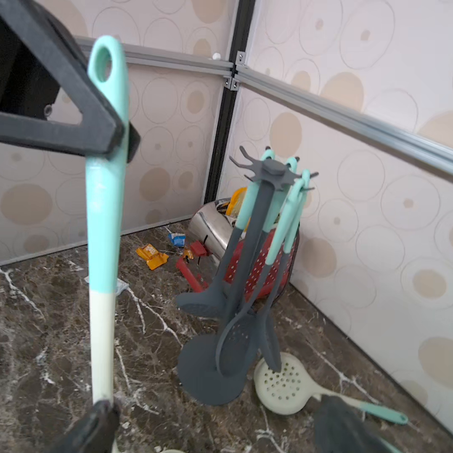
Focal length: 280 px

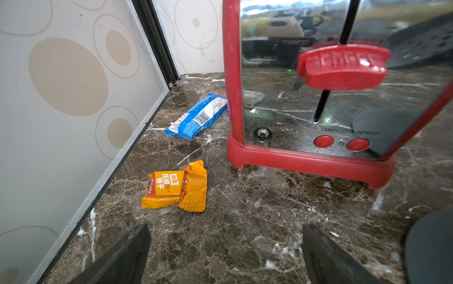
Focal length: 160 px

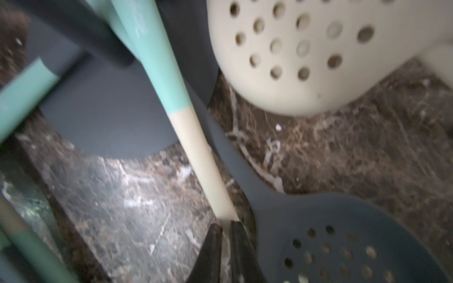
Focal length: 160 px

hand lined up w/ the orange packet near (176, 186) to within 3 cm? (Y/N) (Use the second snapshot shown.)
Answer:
N
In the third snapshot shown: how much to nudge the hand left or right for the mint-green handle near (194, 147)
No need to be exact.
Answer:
I'd say 2 cm to the left.
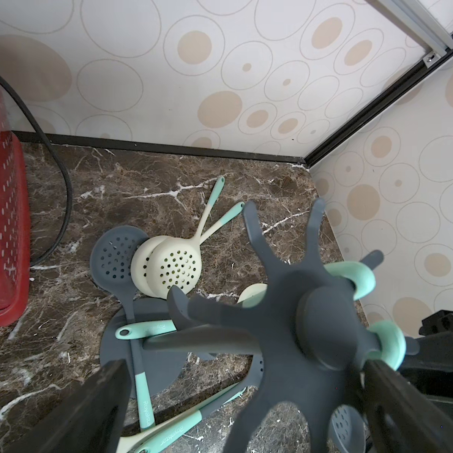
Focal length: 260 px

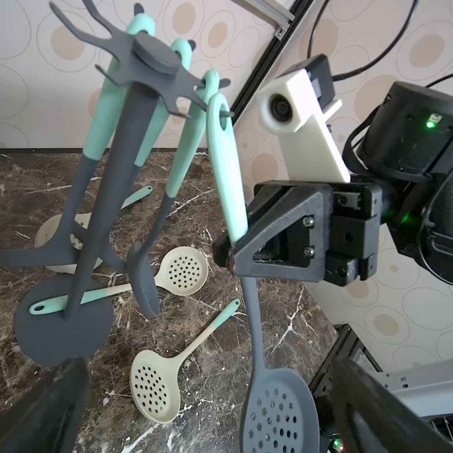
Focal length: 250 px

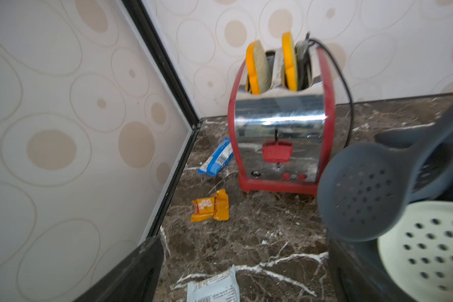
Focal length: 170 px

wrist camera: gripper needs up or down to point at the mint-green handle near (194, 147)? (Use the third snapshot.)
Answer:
Shift up.
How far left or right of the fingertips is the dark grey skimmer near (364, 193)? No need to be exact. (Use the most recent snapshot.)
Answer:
Roughly 12 cm to the right.
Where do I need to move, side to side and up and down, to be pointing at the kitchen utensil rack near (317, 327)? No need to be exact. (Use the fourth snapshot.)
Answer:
Just 3 cm to the right and 1 cm up.
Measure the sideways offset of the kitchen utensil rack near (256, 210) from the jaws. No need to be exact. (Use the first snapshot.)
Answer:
It's 4 cm to the right.
